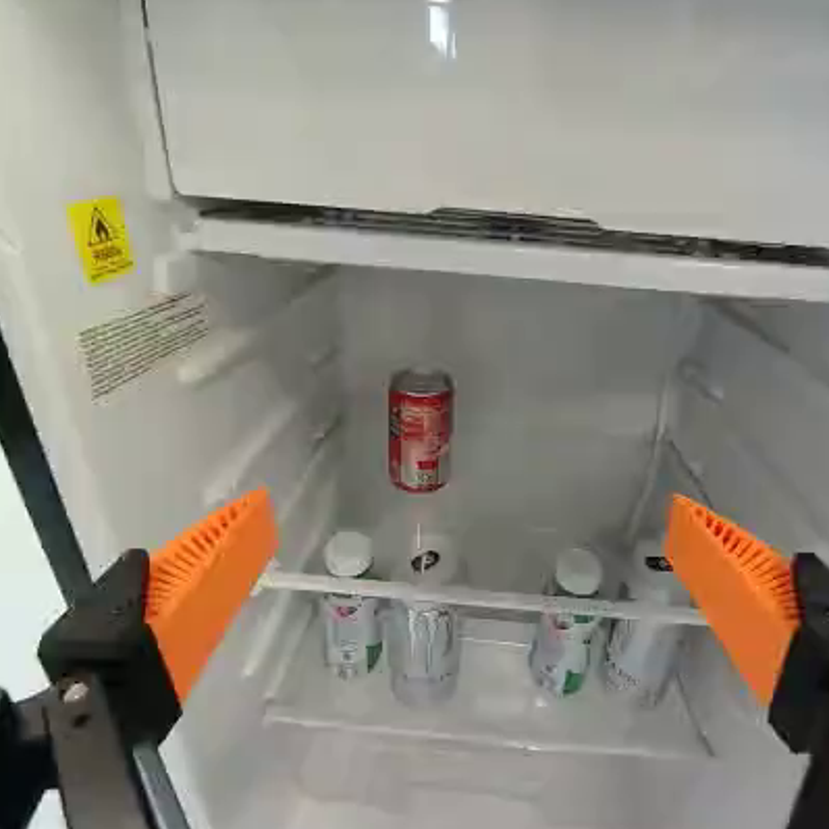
The width across the red can works out to 5.4 cm.
Measured along its longest side, the red can is about 11.2 cm.
